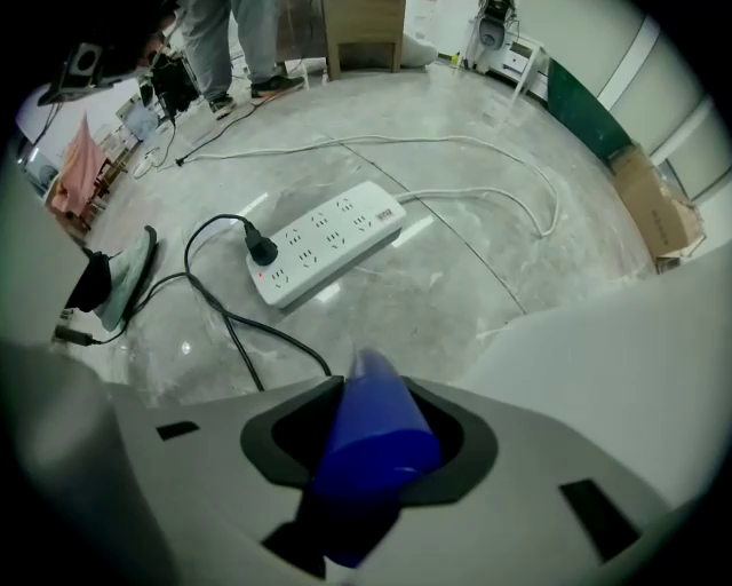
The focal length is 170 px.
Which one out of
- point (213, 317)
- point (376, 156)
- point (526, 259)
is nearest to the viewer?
point (213, 317)

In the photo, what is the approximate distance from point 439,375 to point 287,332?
20.0cm

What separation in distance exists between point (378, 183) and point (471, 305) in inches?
9.91

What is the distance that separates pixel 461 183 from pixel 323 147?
1.004 ft

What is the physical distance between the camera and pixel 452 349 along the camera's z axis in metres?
0.203

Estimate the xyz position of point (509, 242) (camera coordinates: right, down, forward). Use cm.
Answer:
(24.9, -9.0, 25.1)

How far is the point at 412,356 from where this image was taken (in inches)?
7.92

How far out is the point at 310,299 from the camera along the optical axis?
0.219m

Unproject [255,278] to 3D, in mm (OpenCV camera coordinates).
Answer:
(-142, -18, 194)

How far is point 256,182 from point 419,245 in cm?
34.5

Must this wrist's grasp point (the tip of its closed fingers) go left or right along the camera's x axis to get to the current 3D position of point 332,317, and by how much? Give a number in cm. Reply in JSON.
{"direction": "left", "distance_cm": 3.9}

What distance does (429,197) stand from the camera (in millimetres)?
270

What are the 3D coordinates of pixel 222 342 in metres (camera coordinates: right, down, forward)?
(-0.210, 0.071, 0.199)

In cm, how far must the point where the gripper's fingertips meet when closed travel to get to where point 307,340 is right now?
12.1

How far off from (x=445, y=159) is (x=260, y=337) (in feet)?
1.574

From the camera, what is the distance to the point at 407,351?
20.3cm

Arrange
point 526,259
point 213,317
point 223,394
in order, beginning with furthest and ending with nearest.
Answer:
point 526,259, point 213,317, point 223,394

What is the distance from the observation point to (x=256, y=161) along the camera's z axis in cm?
30.6

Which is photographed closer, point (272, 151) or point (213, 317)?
point (213, 317)

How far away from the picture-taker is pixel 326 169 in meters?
0.287

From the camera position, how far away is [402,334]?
0.208 m

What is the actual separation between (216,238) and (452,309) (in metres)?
0.409

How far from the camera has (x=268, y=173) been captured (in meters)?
0.290

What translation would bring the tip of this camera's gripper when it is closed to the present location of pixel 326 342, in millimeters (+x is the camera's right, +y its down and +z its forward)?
(-45, 8, 98)

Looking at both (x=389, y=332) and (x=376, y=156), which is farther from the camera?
(x=376, y=156)

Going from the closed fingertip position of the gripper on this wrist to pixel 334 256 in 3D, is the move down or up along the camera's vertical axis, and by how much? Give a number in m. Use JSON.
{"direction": "up", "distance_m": 0.096}

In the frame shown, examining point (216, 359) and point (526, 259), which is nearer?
point (216, 359)
